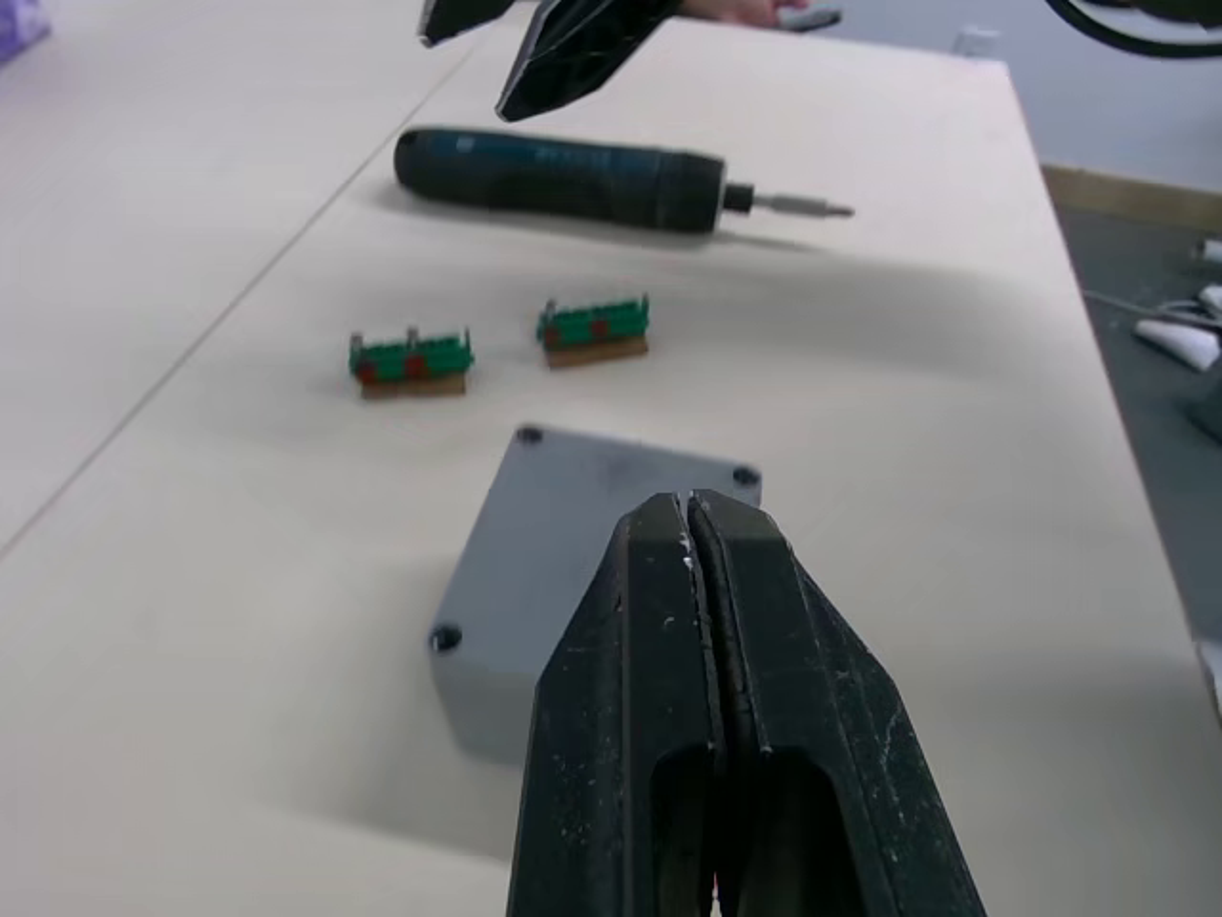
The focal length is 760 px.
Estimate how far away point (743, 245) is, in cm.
39.8
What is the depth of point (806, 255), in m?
0.397
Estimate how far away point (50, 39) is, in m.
0.546
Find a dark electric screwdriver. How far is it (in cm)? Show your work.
Location: (631, 186)
Edge pixels: (396, 163), (850, 209)
Size in pixels = √((850 - 396)² + (209 - 163)²) = 456 px
Real size ≈ 24.7 cm
Distance = focal length × real size / size in pixels = 760 × 24.7 / 456 = 41.2 cm
